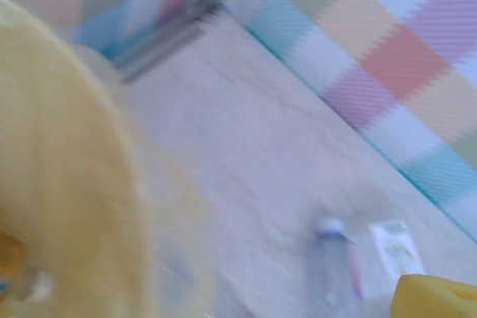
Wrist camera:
**Question:** Is the bottles at x=334, y=291 located at the right of the gripper, in this picture? Reply YES or NO.
**Answer:** YES.

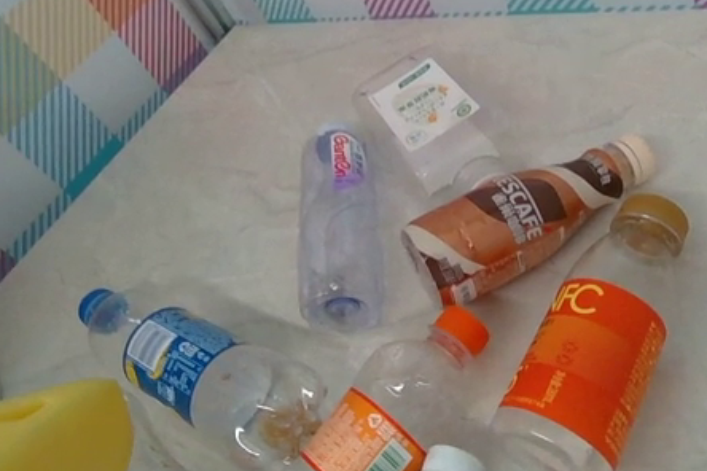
**Question:** Is the orange-label bottle at x=580, y=369 located at the right of the gripper, in this picture? Reply YES or NO.
**Answer:** YES.

